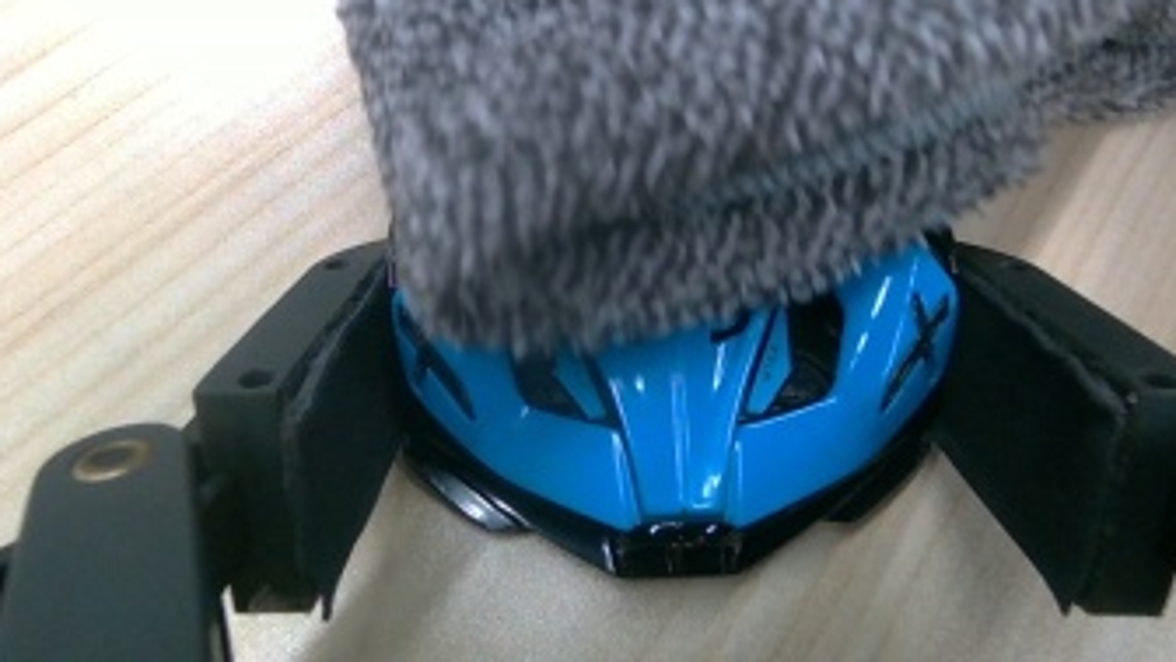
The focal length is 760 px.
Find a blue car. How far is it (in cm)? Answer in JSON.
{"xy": [663, 450], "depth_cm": 7.4}
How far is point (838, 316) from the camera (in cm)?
7.7
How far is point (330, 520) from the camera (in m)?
0.07
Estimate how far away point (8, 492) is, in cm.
9.9
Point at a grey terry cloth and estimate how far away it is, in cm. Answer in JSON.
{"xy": [733, 40], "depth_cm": 6.6}
